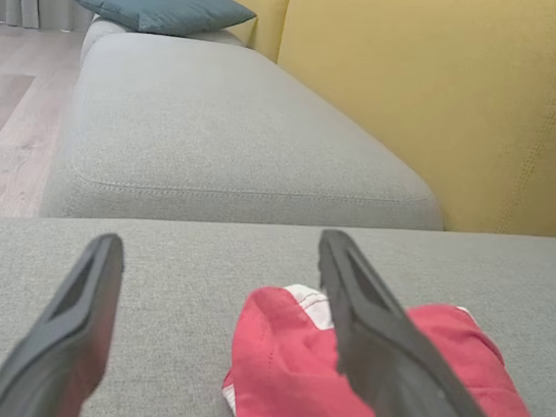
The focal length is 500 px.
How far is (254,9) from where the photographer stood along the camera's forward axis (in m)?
1.856

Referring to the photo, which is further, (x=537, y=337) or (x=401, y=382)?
(x=537, y=337)

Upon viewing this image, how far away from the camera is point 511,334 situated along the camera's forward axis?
375 mm

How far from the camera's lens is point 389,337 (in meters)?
0.077

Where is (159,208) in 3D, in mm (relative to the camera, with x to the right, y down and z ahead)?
(-146, 0, 603)

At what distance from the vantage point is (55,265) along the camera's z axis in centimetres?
35.5

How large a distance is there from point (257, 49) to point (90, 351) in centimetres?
182.3

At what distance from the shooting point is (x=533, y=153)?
2.281ft

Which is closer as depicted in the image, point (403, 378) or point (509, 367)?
point (403, 378)

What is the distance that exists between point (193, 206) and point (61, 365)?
1.808 ft

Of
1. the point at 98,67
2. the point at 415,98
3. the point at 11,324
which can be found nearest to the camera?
the point at 11,324

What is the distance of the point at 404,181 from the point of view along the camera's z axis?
2.495ft

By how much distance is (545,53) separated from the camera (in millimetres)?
668

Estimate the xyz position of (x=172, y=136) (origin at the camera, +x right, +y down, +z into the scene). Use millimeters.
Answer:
(-149, -103, 694)

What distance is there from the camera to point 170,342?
30.1 cm

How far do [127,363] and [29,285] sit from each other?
0.335 feet

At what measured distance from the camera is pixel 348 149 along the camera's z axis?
0.801 metres

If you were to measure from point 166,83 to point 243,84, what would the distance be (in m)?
0.174

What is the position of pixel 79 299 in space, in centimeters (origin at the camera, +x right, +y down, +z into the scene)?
(-3.4, 1.6, 8.3)

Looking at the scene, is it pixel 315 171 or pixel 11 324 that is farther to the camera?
pixel 315 171

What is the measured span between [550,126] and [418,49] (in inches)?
12.29

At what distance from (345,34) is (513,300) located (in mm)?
910

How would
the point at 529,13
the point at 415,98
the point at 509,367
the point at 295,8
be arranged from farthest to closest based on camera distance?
the point at 295,8, the point at 415,98, the point at 529,13, the point at 509,367
